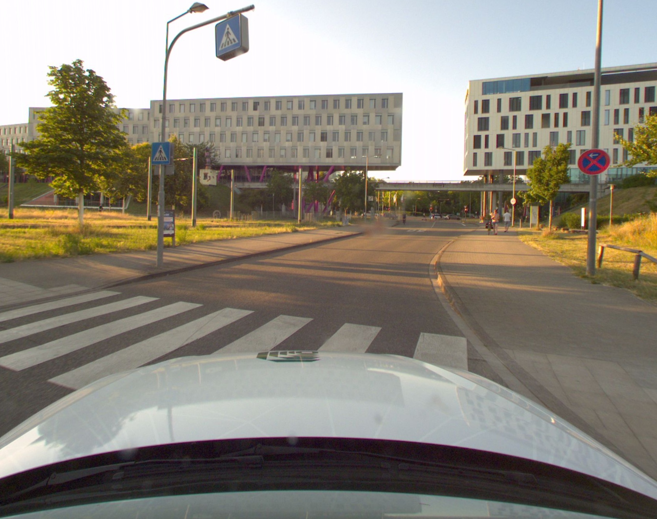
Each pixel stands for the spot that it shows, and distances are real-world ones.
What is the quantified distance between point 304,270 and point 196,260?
3.30 meters

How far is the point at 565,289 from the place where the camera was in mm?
7501

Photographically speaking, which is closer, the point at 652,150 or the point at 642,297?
the point at 642,297

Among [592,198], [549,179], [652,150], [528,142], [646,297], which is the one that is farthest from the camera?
[528,142]

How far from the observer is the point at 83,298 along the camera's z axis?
243 inches

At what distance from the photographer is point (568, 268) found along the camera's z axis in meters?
10.4

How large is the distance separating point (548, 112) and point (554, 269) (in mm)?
76965

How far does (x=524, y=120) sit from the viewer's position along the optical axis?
74.0 metres

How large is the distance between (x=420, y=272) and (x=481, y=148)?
75605 millimetres

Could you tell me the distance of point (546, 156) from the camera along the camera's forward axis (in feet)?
77.5

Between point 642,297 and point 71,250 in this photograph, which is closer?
point 642,297

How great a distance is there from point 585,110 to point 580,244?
225ft

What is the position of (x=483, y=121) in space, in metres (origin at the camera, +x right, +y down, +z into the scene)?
(30.28, -27.24, 76.16)

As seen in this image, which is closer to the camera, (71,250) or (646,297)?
(646,297)

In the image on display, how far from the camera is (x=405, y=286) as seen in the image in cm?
794

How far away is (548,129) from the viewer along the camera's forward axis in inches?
2890

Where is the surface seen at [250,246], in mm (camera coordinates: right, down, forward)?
(-3154, -499, 14652)

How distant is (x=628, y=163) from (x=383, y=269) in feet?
30.5

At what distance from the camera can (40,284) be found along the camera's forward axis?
694cm

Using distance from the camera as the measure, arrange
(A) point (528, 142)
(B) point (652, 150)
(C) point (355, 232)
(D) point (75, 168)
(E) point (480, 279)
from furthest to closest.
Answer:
1. (A) point (528, 142)
2. (C) point (355, 232)
3. (D) point (75, 168)
4. (B) point (652, 150)
5. (E) point (480, 279)

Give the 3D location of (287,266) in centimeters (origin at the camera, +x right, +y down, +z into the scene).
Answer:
(-120, 18, 1051)

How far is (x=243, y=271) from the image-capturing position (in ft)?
31.2

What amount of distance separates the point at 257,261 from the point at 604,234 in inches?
848
